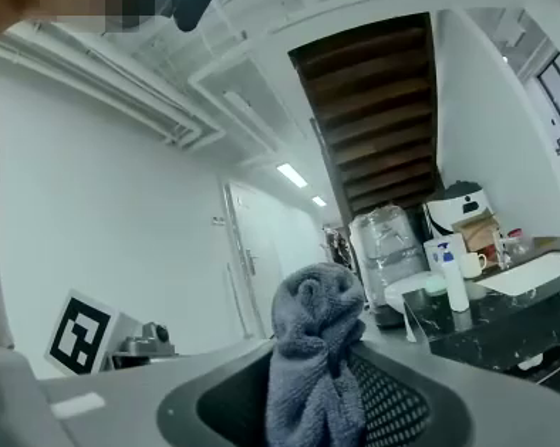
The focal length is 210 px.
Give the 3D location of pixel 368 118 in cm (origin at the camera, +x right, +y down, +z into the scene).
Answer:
(88.1, -110.4, 197.6)

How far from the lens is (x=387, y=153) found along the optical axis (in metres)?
2.310

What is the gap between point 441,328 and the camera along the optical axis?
40.5 cm

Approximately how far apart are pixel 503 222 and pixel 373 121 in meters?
1.583

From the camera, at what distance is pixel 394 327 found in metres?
1.547

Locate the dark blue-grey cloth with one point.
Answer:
[313, 365]

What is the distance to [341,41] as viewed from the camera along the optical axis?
1.469 metres

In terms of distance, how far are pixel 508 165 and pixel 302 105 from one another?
1961mm

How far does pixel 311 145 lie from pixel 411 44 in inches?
70.86

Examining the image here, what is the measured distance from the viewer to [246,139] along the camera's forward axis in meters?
2.635

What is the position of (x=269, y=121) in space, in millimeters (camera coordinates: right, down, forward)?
(-154, -1237, 2509)

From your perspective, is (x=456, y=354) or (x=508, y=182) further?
(x=508, y=182)

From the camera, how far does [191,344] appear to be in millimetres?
1542

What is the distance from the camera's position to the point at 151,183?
173.3 cm

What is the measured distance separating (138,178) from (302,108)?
1.679 m

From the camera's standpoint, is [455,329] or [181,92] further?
[181,92]

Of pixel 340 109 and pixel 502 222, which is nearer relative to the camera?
pixel 502 222

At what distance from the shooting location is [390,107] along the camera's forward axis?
6.153ft
